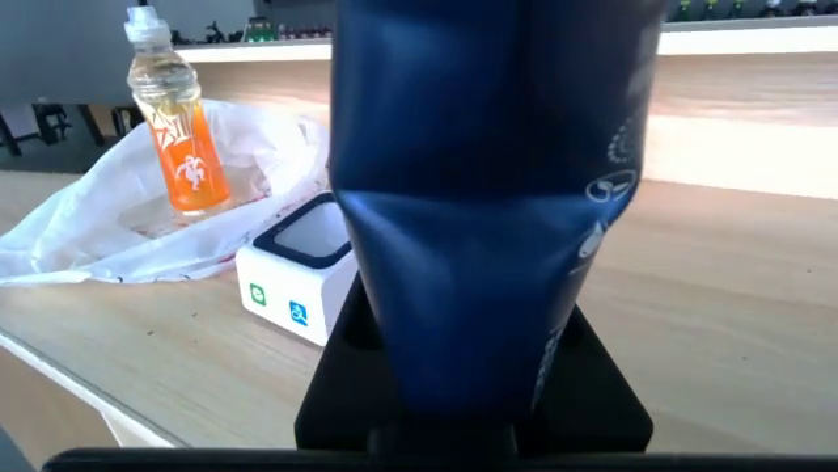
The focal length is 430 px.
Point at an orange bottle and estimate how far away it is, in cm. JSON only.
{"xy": [161, 76], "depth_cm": 45.5}
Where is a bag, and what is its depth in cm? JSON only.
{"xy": [106, 234], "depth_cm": 48.6}
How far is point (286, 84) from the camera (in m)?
0.738
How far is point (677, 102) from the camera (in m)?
0.470
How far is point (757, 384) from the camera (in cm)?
26.7
